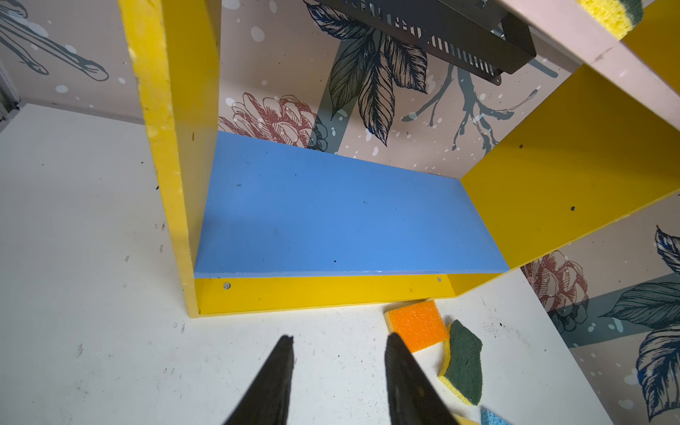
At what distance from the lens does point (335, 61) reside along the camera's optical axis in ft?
1.63

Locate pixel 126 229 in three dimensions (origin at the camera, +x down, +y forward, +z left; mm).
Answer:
(31, 355, 315)

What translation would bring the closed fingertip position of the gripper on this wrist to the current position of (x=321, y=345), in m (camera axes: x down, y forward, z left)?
(0.149, 0.276, 0.027)

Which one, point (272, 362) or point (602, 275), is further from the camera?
point (602, 275)

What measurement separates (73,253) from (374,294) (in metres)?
0.45

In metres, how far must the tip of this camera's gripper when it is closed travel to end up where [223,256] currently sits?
0.19

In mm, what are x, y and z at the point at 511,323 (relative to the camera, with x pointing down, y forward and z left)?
(253, 554, -403)

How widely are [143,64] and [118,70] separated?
500mm

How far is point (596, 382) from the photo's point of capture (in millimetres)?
581

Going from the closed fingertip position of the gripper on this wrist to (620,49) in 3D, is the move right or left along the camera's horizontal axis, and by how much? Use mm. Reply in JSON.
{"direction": "right", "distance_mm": 142}

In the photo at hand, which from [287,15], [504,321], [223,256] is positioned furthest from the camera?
[504,321]

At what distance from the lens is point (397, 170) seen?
46.3 cm

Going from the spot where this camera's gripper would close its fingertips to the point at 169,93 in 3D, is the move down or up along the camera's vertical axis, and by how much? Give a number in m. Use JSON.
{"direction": "up", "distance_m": 0.095}

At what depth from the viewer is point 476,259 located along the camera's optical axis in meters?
0.41

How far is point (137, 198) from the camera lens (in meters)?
0.39

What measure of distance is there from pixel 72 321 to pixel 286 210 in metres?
0.28

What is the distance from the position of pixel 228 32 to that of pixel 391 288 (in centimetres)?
53.1

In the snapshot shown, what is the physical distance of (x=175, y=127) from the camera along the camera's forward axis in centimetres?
11.3

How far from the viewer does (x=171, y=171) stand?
0.13 m

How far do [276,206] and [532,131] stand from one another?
1.461 ft

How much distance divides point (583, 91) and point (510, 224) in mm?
212

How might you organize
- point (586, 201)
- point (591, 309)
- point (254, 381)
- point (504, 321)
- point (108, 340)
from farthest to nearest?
point (591, 309)
point (504, 321)
point (586, 201)
point (108, 340)
point (254, 381)

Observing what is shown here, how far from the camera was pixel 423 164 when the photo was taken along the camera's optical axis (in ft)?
2.58

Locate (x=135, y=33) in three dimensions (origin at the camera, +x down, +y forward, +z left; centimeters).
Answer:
(-5.6, 8.2, 7.0)

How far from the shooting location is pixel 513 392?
0.46m

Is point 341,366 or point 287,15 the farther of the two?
point 287,15

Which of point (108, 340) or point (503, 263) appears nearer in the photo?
point (108, 340)
